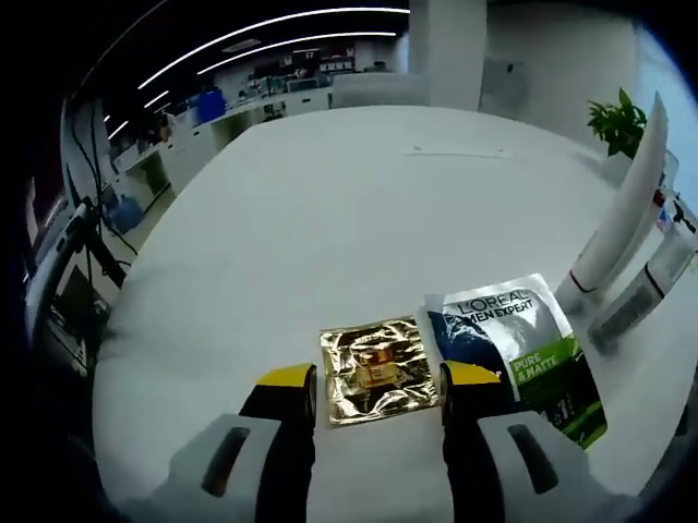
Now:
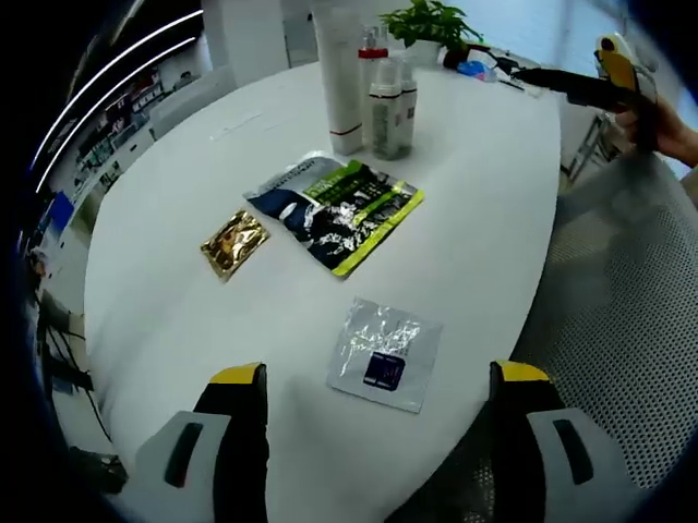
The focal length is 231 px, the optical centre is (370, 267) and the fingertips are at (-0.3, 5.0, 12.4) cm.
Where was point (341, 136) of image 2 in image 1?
[580, 292]
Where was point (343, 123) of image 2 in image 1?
[593, 279]
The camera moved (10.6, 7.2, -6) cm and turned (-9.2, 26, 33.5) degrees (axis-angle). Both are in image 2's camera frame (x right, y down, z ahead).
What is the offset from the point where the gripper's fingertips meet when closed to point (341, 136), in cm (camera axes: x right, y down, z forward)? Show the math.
Same point in image 1: (580, 292)
Lens distortion: too large to triangulate
Depth ~ 23.1 cm
Right of the camera ~ -3.3 cm
Down from the camera ~ -14.9 cm
Offset = (right, down, depth) - fingertips = (-3.3, -14.9, 23.1) - (-0.3, 5.0, 12.4) = (-3.0, -19.9, 10.7) cm
If I closed now, would that point be between the fingertips? no
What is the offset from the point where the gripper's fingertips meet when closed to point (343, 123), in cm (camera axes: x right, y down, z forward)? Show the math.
Same point in image 1: (593, 279)
Lens distortion: too large to triangulate
Depth ~ 21.7 cm
Right of the camera ~ -3.1 cm
Down from the camera ~ -15.9 cm
Offset = (right, down, depth) - fingertips = (-3.1, -15.9, 21.7) - (-0.3, 5.0, 12.4) = (-2.8, -20.9, 9.3) cm
If I closed now, would that point be between the fingertips? no
